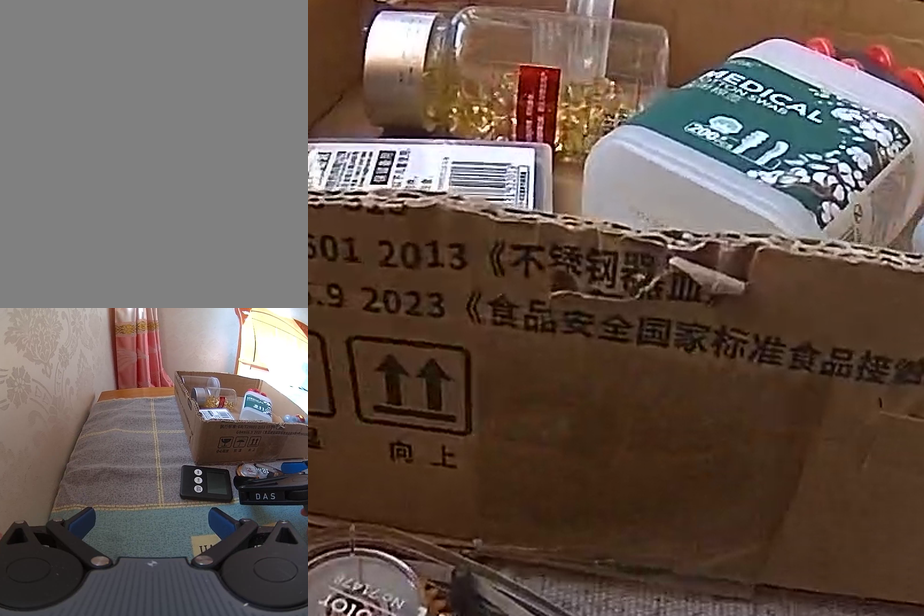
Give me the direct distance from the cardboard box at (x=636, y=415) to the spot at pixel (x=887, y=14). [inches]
Around 10.3 inches.
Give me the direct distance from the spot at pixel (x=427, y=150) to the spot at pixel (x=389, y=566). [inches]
Around 5.0 inches.
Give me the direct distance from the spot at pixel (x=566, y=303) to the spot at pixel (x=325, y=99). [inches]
Around 8.1 inches.
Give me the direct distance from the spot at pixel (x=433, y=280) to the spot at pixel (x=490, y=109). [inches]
Around 5.7 inches.
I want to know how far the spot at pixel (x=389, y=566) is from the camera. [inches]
Around 5.7 inches.
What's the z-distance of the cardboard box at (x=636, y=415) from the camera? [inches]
Around 5.3 inches.
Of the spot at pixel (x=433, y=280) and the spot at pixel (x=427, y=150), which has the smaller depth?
The spot at pixel (x=433, y=280).
